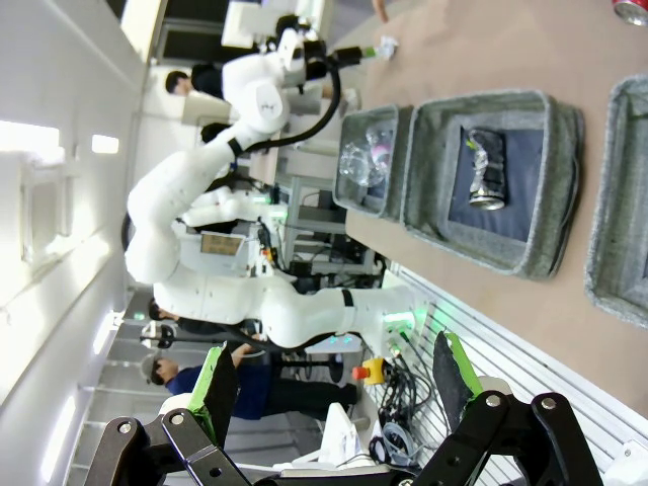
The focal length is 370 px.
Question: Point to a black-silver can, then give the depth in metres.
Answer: (484, 171), 0.48 m

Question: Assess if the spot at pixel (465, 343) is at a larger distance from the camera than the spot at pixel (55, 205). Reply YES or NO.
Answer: NO

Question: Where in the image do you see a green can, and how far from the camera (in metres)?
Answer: This image doesn't seem to have a green can in it.

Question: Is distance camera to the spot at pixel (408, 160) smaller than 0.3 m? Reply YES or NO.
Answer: NO

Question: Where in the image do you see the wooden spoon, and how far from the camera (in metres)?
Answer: I can't spot any wooden spoon.

